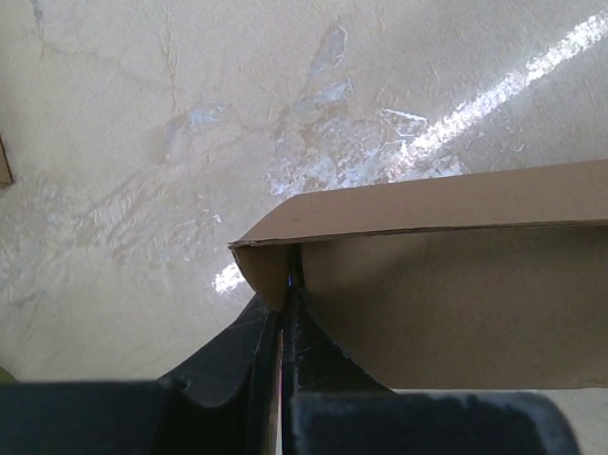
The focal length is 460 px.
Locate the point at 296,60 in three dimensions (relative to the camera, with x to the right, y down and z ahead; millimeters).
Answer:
(-4, -87, 237)

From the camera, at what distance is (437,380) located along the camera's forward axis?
13.8cm

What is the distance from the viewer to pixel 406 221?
0.103 m

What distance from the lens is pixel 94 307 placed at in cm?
28.1

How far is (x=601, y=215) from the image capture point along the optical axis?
0.296 feet

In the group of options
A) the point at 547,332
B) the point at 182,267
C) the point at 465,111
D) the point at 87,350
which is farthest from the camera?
the point at 87,350

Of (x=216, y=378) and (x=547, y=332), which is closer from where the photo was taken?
(x=216, y=378)

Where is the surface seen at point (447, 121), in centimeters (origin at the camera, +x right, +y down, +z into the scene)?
(6.9, -5.1, 21.9)

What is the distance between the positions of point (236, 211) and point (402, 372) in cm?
14.0

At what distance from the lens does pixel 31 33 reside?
28.2 centimetres

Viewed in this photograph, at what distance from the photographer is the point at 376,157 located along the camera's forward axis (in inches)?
9.01

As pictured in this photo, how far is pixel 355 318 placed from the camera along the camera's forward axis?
142 mm

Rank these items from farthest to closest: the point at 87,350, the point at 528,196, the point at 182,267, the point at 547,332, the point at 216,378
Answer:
the point at 87,350, the point at 182,267, the point at 547,332, the point at 528,196, the point at 216,378

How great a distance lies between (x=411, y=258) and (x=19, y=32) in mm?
289

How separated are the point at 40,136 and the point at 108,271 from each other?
96 mm

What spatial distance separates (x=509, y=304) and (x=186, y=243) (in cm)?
18.2

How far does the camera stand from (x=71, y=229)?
282mm

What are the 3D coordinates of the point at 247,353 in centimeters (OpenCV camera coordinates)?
(-1.1, 2.5, 9.0)

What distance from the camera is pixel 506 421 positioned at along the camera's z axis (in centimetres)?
3.2

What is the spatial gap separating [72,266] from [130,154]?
0.266 ft

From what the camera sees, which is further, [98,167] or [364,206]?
[98,167]

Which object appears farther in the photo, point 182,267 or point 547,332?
point 182,267

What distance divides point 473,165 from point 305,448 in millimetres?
207
